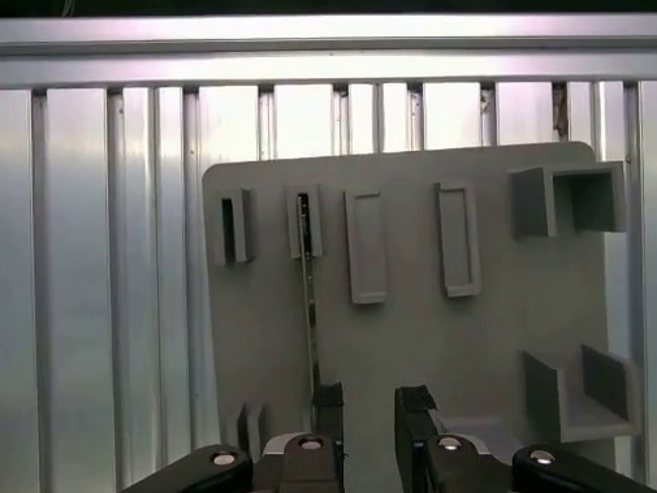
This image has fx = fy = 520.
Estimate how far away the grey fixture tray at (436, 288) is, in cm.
27.3
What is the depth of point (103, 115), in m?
0.27
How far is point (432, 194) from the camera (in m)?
0.27
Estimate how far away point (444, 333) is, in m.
0.27
